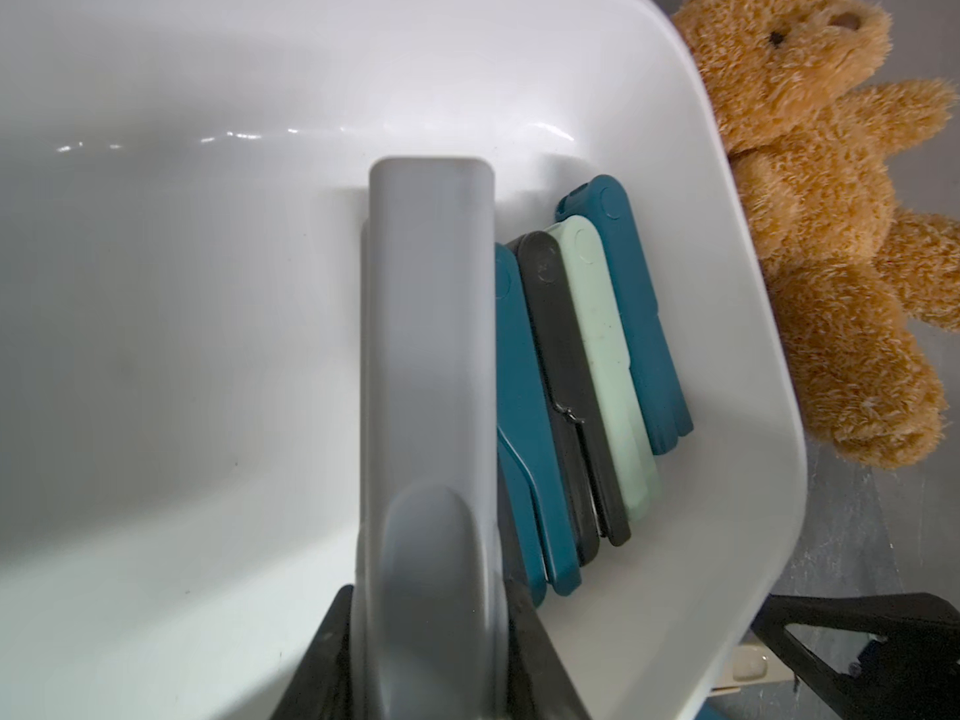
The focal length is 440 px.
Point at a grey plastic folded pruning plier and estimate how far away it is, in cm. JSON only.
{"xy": [426, 345], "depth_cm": 7.1}
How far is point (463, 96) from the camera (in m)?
0.200
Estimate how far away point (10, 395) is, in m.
0.116
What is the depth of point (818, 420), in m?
0.284
